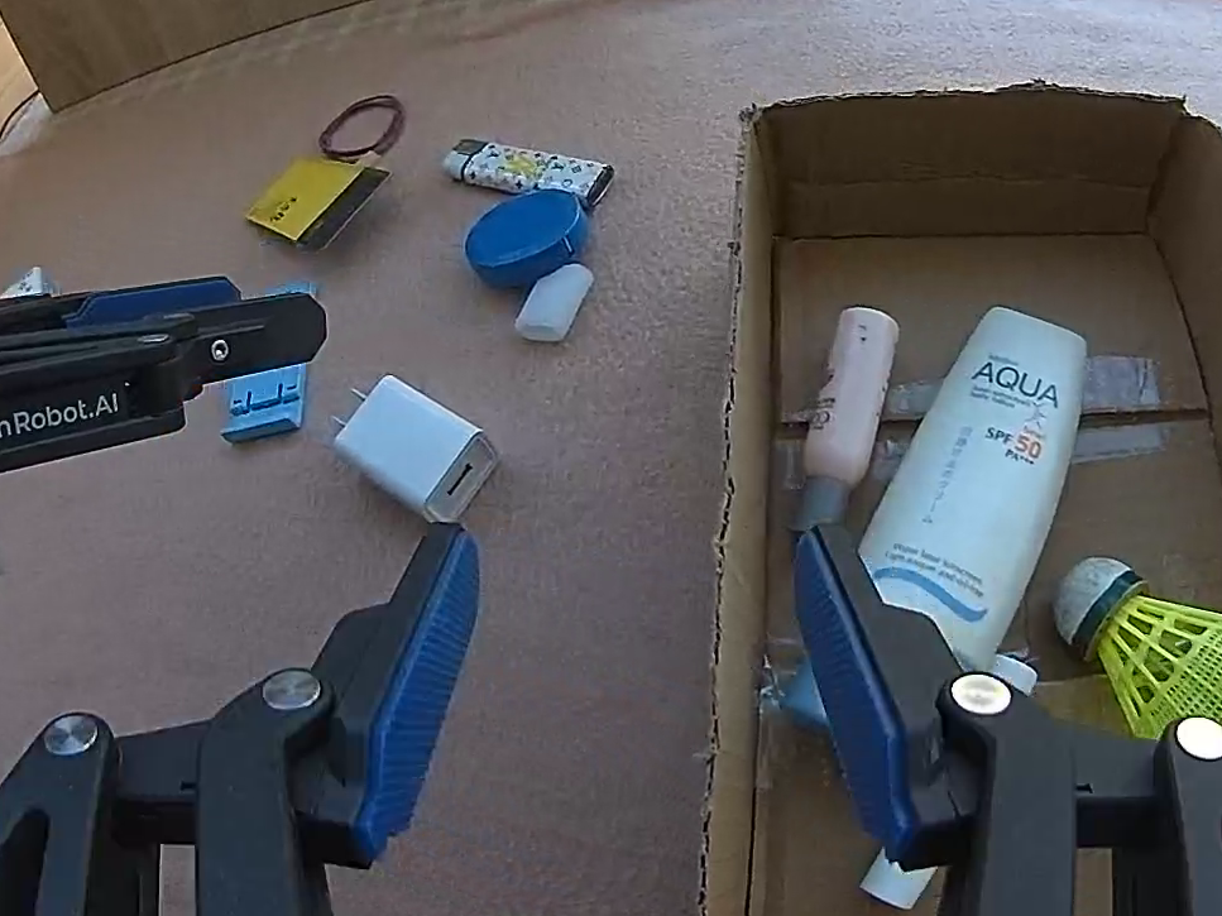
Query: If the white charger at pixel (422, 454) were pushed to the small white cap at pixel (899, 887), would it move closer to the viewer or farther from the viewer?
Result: closer
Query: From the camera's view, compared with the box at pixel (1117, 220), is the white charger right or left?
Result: left
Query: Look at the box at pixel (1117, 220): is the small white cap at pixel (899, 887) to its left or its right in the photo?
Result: left
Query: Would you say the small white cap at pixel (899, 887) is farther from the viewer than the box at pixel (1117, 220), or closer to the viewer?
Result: closer
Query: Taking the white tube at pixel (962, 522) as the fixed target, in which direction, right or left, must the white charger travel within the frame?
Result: right
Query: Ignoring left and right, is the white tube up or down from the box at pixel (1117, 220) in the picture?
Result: down
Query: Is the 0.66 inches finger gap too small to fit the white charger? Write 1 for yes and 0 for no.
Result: 1
